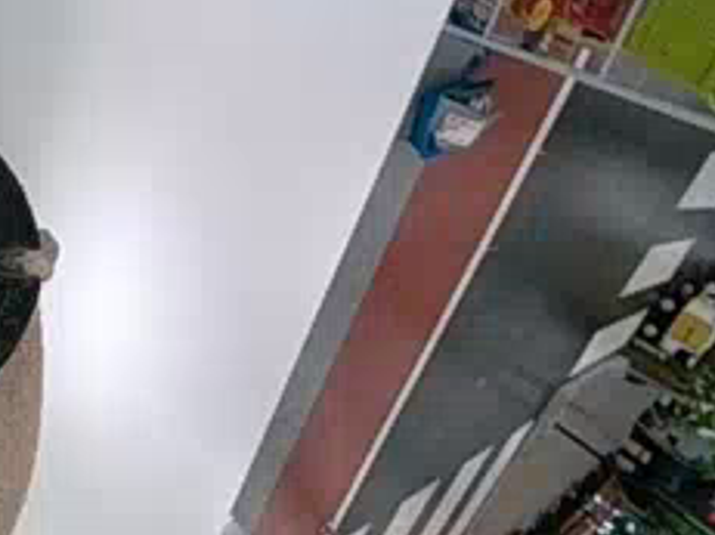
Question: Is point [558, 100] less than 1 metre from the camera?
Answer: no

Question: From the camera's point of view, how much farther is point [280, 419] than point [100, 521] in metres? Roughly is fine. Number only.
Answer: 2.1

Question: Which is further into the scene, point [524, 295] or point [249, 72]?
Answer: point [524, 295]

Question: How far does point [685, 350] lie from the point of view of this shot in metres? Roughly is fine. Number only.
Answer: 8.5

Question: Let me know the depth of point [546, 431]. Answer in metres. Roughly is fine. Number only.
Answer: 7.5

